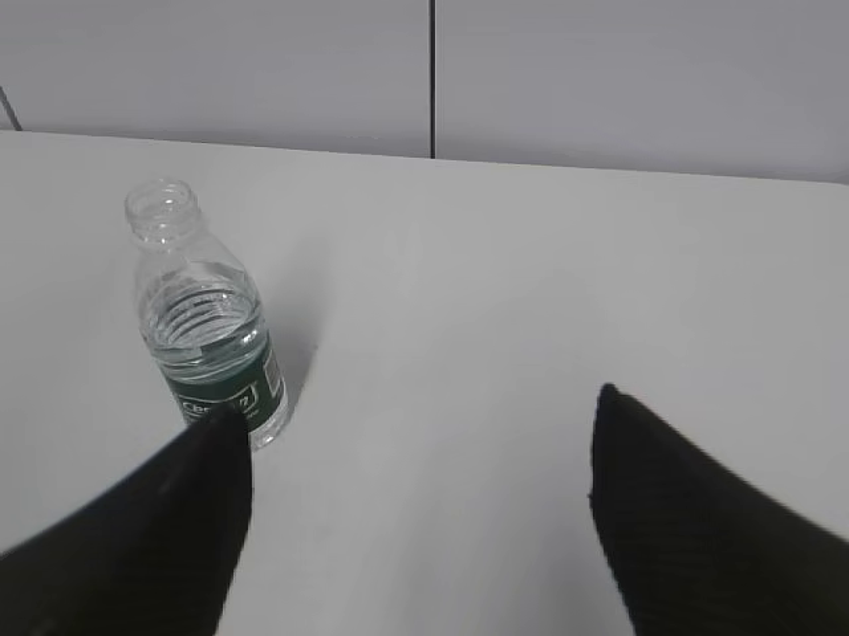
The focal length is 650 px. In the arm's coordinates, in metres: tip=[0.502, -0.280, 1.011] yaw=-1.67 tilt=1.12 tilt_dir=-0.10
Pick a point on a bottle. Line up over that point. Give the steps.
Bottle: pixel (211, 325)
Where the gripper would land: below the picture
Offset right in the picture ≈ -0.100 m
Offset up in the picture ≈ 0.137 m
Picture right, in the arm's axes = (cos(yaw), sin(yaw)) = (cos(-1.67), sin(-1.67)) = (-0.099, -0.995)
Picture up, in the arm's axes = (-sin(yaw), cos(yaw)) = (0.995, -0.099)
Move = offset right × picture right + offset up × picture up = -0.100 × (-0.099, -0.995) + 0.137 × (0.995, -0.099) = (0.146, 0.086) m
Target = tip + move = (0.502, -0.280) + (0.146, 0.086) = (0.648, -0.194) m
Distance to move = √(0.146² + 0.086²) = 0.169 m
Lined up before moving (within 0.02 m)? 0.169 ≥ 0.02, so no
